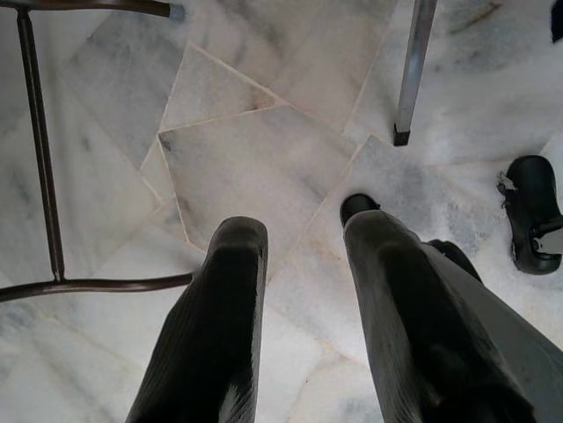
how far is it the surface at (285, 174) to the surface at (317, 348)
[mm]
Roughly 328 millimetres in a straight line.
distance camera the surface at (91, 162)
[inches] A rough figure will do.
The surface at (91, 162) sits about 26 inches away.
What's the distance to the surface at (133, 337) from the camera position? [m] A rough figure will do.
0.71 metres, roughly.
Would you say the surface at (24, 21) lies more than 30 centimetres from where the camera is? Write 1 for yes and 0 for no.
1
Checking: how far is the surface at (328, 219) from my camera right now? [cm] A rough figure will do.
Estimated at 63 centimetres.
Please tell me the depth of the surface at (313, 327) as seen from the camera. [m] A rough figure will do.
Roughly 0.66 metres.
